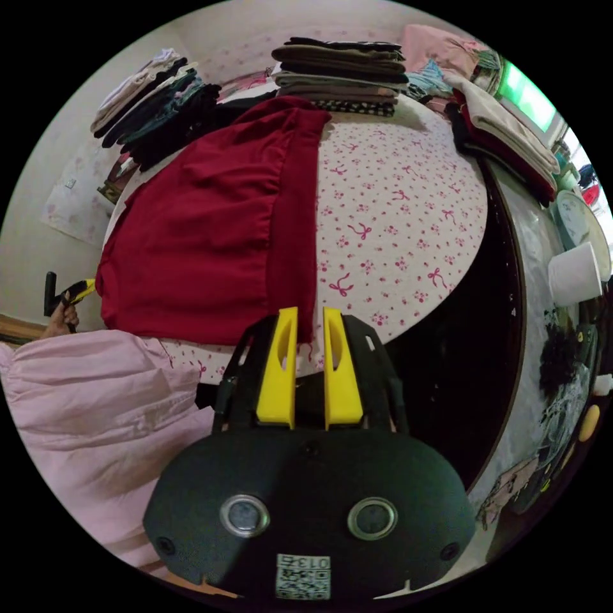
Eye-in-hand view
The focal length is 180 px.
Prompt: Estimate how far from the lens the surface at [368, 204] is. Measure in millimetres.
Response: 249

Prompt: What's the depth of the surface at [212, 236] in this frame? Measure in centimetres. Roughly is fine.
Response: 27

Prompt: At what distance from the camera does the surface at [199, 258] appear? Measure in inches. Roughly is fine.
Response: 10

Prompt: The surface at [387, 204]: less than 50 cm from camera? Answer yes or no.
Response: yes

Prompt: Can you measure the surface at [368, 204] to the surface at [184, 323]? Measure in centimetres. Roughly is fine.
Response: 36

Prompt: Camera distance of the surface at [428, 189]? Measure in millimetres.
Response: 241

